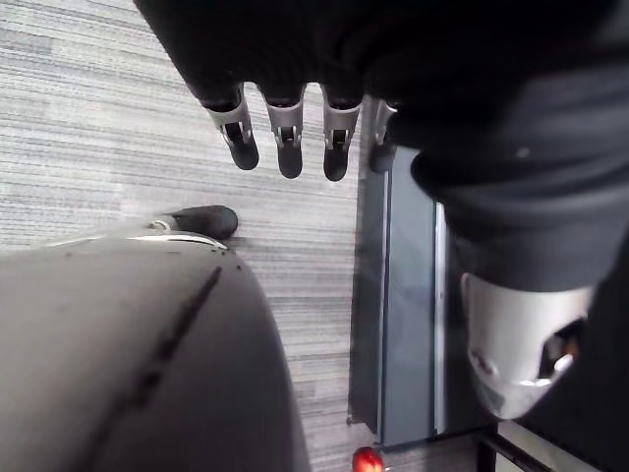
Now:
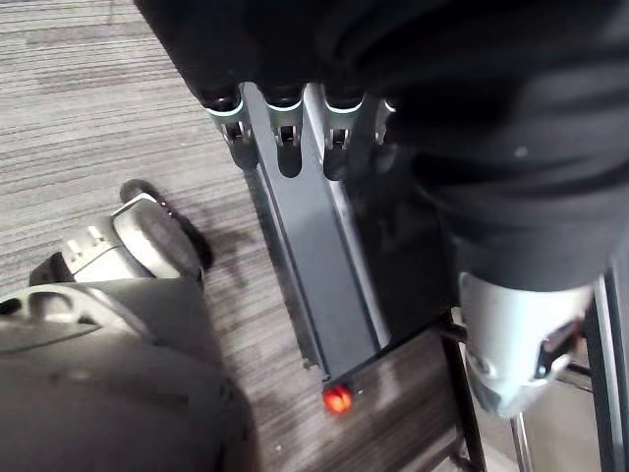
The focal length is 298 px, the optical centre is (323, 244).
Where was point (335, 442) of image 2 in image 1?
out of view
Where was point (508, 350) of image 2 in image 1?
on the gripper
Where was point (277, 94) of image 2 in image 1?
on the gripper
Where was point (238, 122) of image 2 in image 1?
on the gripper
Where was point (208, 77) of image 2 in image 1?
on the gripper
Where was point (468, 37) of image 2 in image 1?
on the gripper
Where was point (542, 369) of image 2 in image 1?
on the gripper
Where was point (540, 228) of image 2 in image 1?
on the gripper
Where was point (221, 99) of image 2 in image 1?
on the gripper
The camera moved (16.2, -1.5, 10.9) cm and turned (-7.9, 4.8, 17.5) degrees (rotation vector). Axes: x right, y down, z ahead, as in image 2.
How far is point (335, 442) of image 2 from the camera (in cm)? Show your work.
Match in image 1: out of view, so can't triangulate
Depth by eye ≈ 64.1 cm
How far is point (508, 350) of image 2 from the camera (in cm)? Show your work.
Match in image 1: it moves with the camera, so can't triangulate
Depth by eye ≈ 8.4 cm
